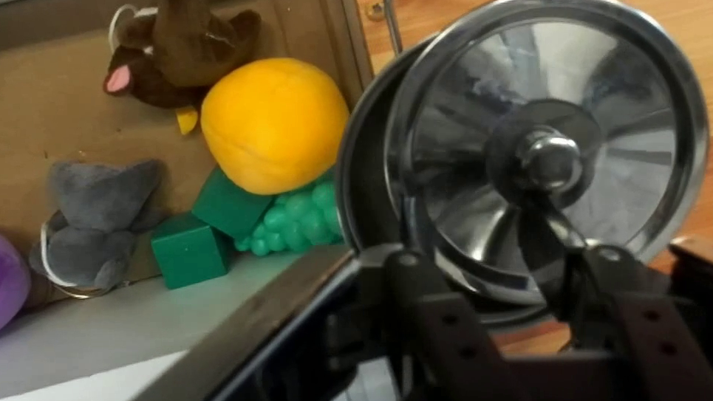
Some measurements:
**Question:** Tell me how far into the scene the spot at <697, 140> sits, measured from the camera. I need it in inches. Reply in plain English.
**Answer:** The z-distance from the camera to the spot at <697, 140> is 6.1 inches.

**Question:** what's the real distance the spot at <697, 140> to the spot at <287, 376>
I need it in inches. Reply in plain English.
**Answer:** The direct distance between the spot at <697, 140> and the spot at <287, 376> works out to 5.4 inches.

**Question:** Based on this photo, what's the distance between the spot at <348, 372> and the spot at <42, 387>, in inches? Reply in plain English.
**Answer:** The Euclidean distance from the spot at <348, 372> to the spot at <42, 387> measures 6.8 inches.

